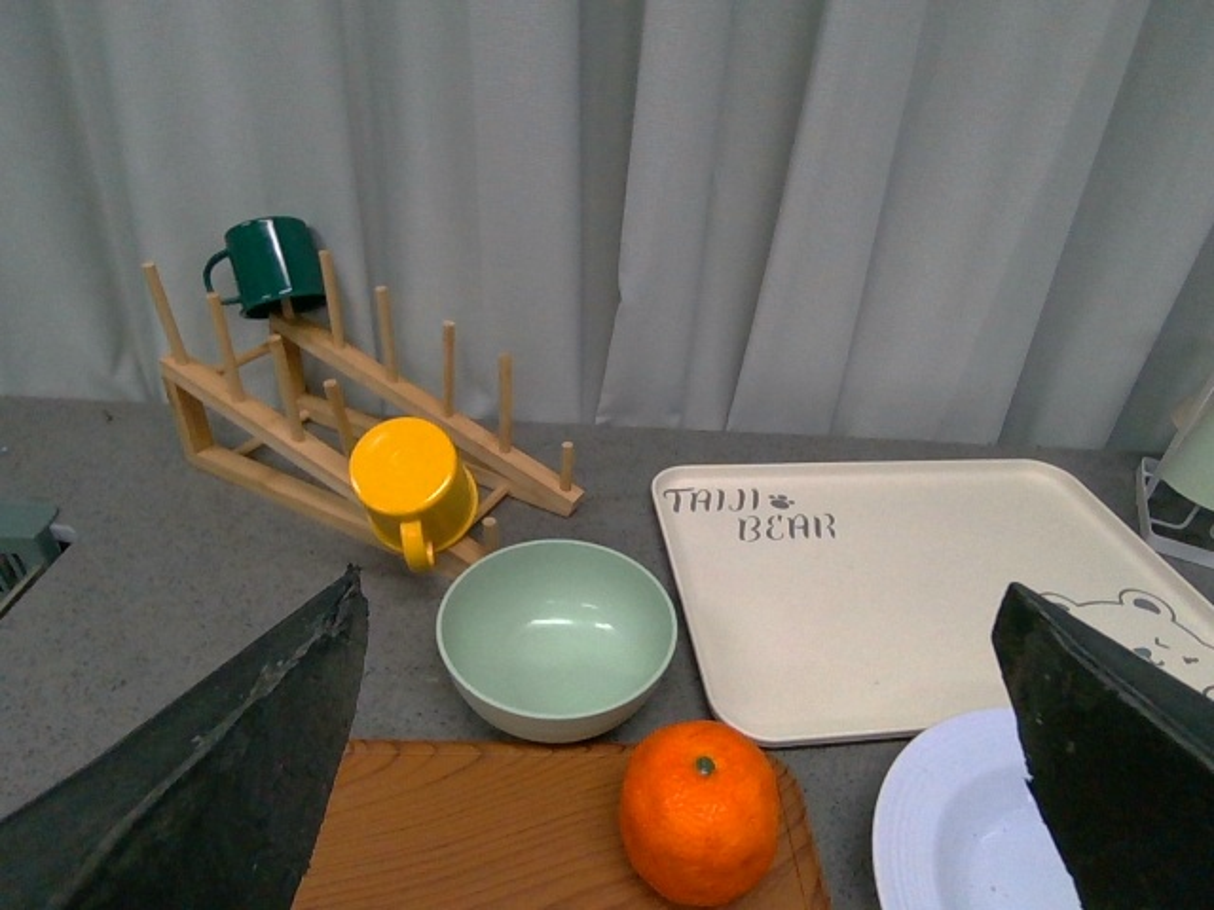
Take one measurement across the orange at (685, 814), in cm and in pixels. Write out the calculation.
True size ≈ 7.0 cm
Edges: (619, 814), (780, 814)
Apparent size = 780 - 619 = 161 px
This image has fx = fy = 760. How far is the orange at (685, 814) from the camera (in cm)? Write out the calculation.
Distance = focal length × true size / apparent size = 760 × 7.0 / 161 = 33.0 cm
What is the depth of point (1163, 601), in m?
0.559
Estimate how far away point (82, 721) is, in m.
0.418
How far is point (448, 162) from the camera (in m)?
0.597
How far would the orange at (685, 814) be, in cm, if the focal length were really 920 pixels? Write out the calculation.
Distance = focal length × true size / apparent size = 920 × 7.0 / 161 = 40.0 cm
